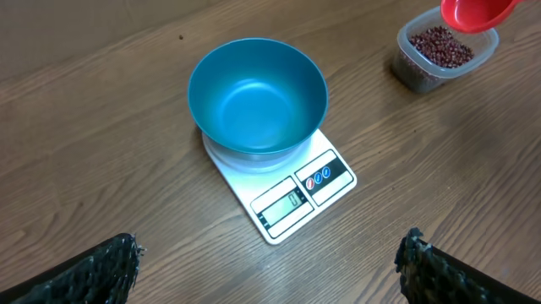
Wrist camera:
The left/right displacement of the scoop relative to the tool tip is 0.211 metres right.
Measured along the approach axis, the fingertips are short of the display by 0.223 metres.
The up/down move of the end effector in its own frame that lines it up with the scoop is 0.075 metres up.
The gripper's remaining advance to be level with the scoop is 0.250 metres.
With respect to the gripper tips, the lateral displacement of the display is 0.024 metres right.
